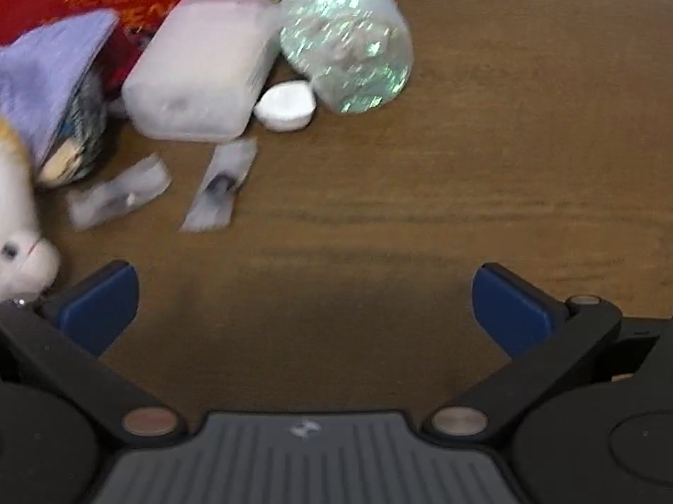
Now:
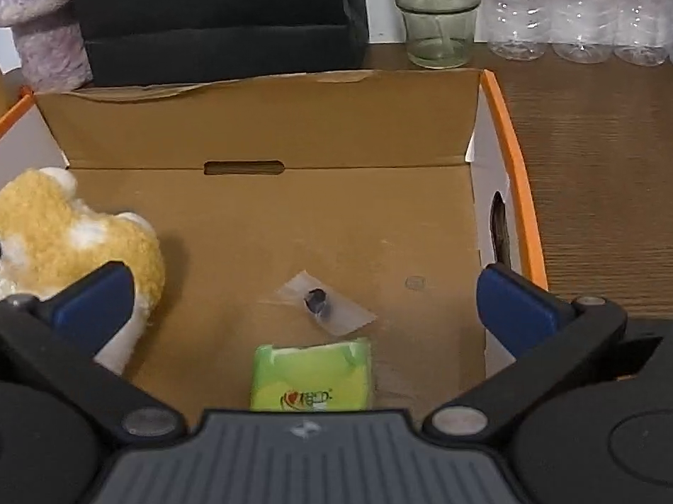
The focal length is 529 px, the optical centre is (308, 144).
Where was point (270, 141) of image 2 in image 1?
out of view
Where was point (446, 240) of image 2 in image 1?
out of view
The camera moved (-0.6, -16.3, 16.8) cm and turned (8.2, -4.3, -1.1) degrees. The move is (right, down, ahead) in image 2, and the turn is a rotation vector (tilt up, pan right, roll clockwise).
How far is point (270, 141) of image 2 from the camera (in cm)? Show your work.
In image 1: out of view, so can't triangulate
Depth ≈ 35.4 cm
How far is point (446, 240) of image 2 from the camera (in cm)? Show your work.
In image 1: out of view, so can't triangulate
Depth ≈ 28.9 cm
